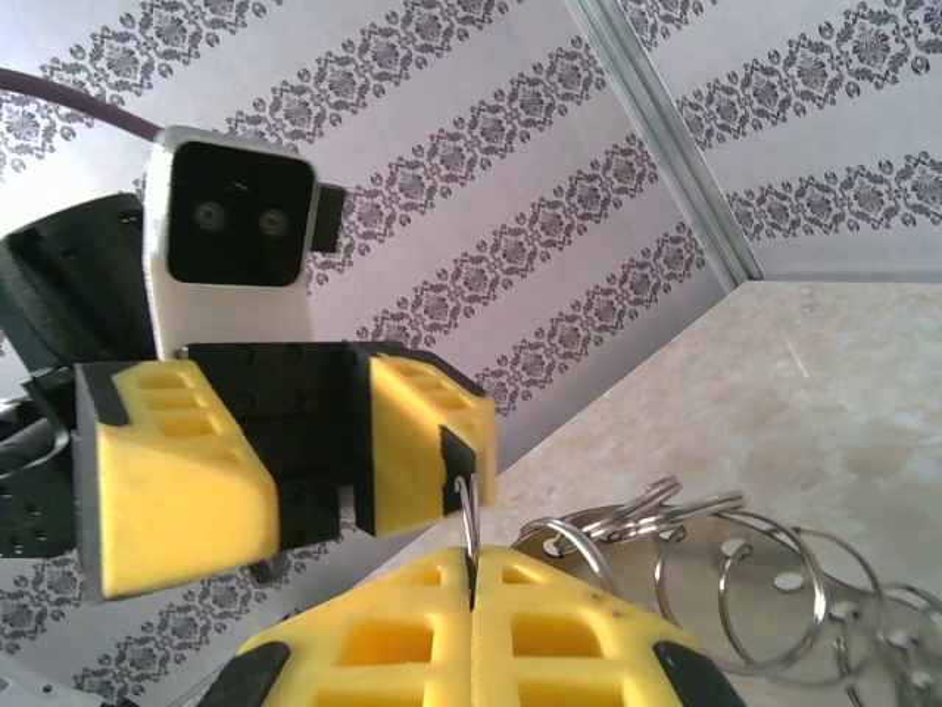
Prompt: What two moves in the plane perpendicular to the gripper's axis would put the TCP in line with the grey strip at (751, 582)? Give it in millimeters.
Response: Right by 175 mm, down by 208 mm.

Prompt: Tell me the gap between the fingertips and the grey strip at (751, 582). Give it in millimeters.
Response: ~333 mm.

